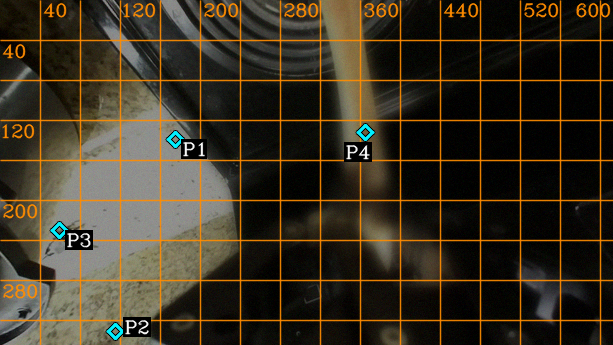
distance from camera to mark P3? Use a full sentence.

The estimated depth of mark P3 from the camera is 46.2 cm.

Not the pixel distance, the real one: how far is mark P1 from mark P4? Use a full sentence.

The estimated distance from mark P4 to mark P1 is 31.2 cm.

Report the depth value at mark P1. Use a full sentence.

The photo places mark P1 at a depth of 41.2 cm.

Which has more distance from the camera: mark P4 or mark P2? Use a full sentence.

Between mark P2 and mark P4, the greater distance from the camera belongs to mark P2.

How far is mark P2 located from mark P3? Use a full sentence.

The actual distance between mark P2 and mark P3 is close to 15.2 cm.

